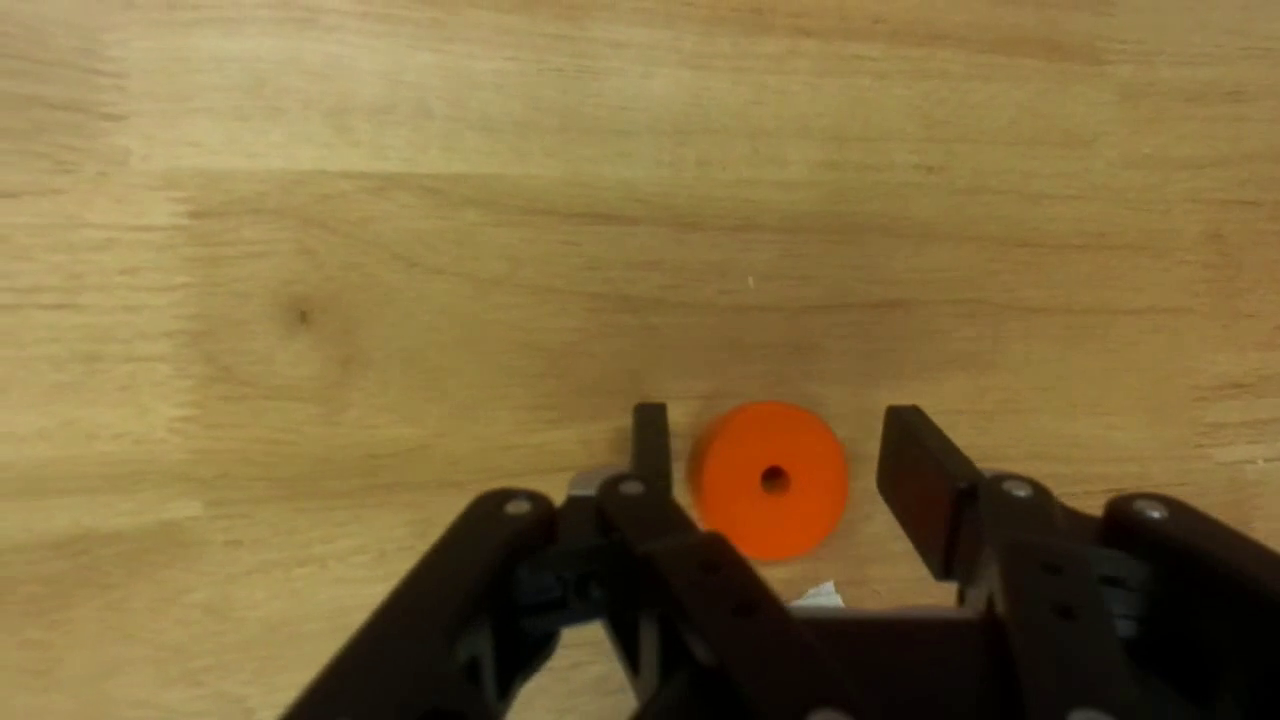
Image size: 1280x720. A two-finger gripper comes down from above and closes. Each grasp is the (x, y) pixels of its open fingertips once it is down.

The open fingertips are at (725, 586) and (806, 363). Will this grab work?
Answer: Yes

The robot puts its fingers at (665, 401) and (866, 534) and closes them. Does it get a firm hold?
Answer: Yes

